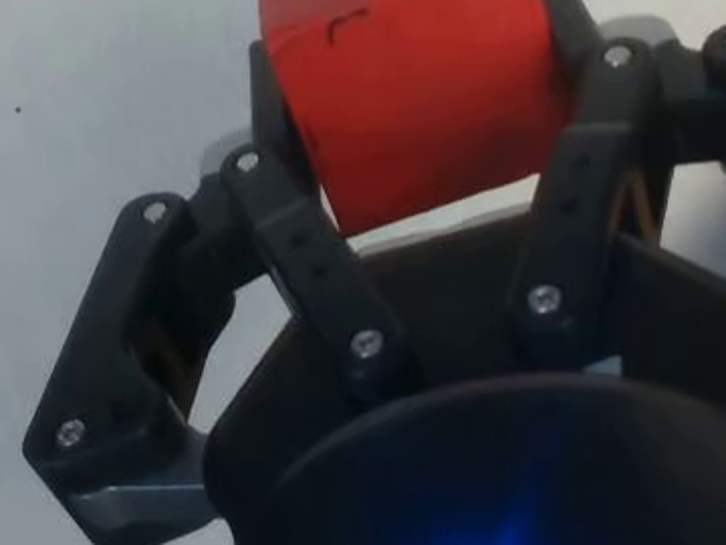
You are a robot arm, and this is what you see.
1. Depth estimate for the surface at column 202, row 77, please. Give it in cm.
45.3 centimeters
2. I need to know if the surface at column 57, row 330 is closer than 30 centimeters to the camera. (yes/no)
no
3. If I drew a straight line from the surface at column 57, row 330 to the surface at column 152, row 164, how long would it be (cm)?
9.4 centimeters
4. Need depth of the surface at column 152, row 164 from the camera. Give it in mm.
474 millimeters
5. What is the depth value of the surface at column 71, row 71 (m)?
0.450 meters
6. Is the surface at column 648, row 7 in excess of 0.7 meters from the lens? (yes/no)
no
